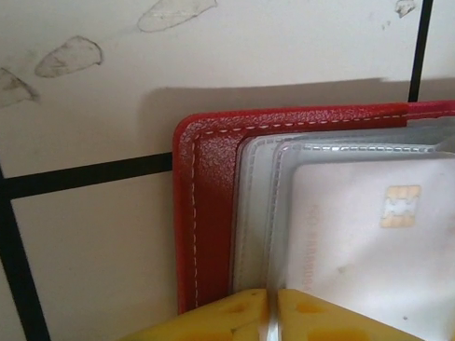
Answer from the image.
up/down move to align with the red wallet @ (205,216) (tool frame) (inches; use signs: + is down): -1.2
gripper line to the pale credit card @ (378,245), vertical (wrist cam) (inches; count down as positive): -0.6
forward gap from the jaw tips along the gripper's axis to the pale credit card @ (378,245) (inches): 0.2
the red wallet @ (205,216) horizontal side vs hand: left
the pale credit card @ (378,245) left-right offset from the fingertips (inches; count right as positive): 1.1
